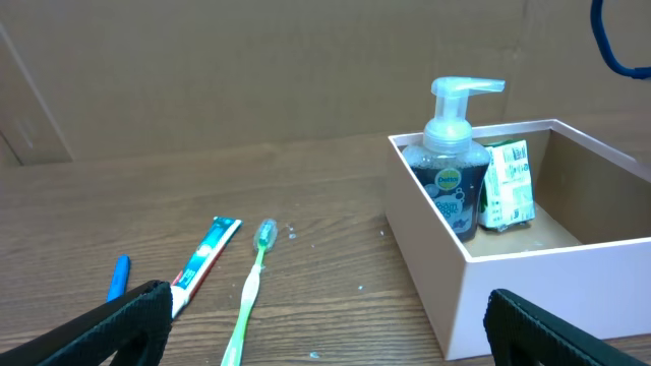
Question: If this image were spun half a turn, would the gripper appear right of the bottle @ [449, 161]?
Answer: yes

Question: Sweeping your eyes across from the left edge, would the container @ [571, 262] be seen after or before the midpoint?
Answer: after

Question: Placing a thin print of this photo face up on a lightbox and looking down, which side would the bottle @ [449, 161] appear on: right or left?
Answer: right

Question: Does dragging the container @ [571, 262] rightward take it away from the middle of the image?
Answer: yes

